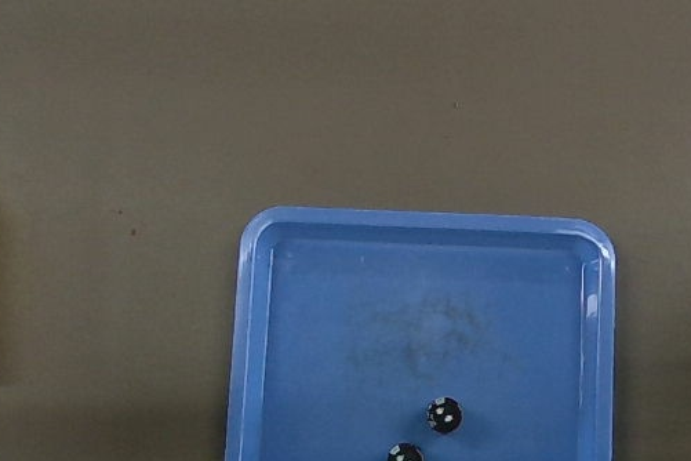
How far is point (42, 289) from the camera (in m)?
0.854
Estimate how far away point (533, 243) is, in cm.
85.0
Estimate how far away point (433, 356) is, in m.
0.849
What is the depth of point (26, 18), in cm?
88.5
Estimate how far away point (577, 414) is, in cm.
84.5
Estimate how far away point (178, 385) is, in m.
0.852
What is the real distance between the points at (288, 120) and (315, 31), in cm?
8.9
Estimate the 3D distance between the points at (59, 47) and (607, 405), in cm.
60.2
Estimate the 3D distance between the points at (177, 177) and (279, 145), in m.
0.099
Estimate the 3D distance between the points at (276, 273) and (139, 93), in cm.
21.7
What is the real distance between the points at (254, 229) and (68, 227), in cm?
17.7
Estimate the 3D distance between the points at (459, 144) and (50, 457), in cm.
46.5
